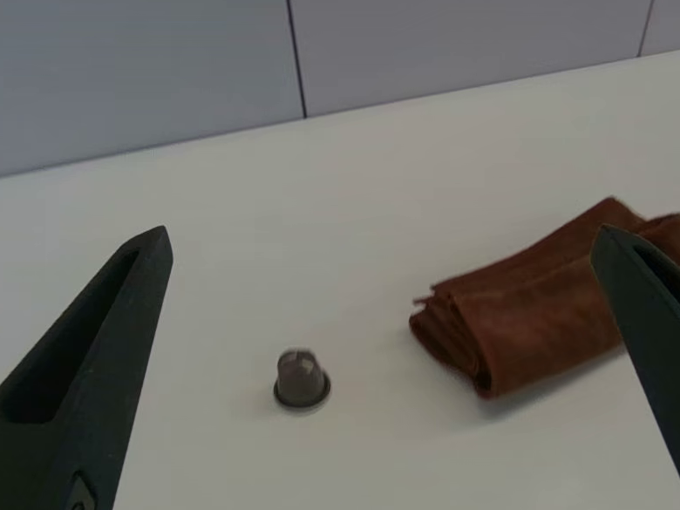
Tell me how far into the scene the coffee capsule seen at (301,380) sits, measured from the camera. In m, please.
about 0.332 m
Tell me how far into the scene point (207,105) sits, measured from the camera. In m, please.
about 0.598 m
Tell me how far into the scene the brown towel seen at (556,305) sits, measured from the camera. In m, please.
about 0.336 m
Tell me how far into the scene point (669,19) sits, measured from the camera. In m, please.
about 0.641 m
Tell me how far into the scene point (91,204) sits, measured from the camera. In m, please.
about 0.543 m
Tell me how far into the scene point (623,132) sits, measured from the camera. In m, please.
about 0.539 m
